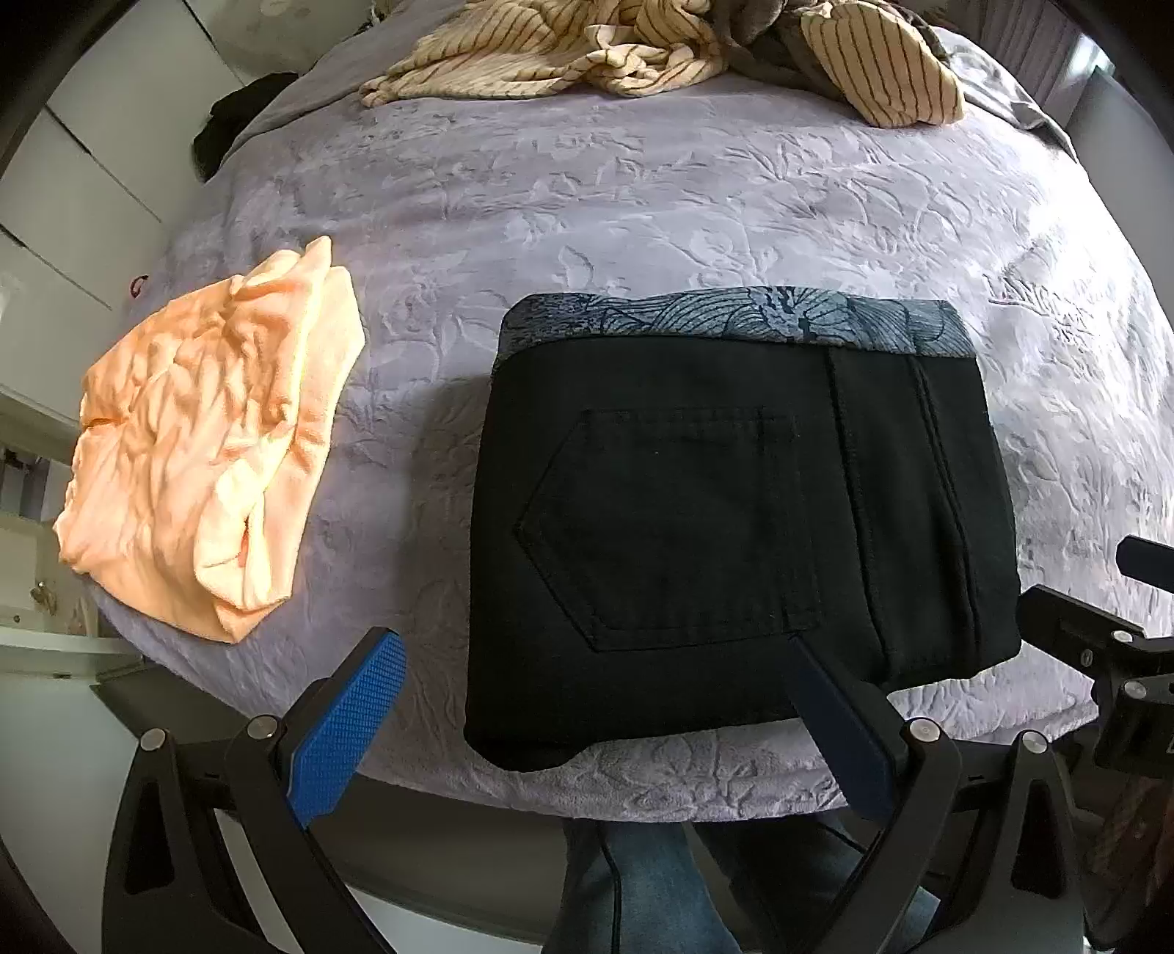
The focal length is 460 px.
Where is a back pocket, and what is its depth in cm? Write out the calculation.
Position in the image: (662, 528)
Edge pixels: (652, 409), (674, 646)
Size in the image = √((674 - 652)² + (646 - 409)²) = 238 px
Actual size ≈ 9.7 cm
Distance from the camera = focal length · actual size / size in the image = 460 · 9.7 / 238 = 18.7 cm
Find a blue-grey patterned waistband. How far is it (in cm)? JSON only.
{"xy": [789, 316], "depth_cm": 19.1}
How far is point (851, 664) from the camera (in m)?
0.16
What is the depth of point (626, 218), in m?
0.29
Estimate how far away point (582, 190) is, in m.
0.30
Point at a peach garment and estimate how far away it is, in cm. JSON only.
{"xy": [202, 452], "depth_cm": 26.9}
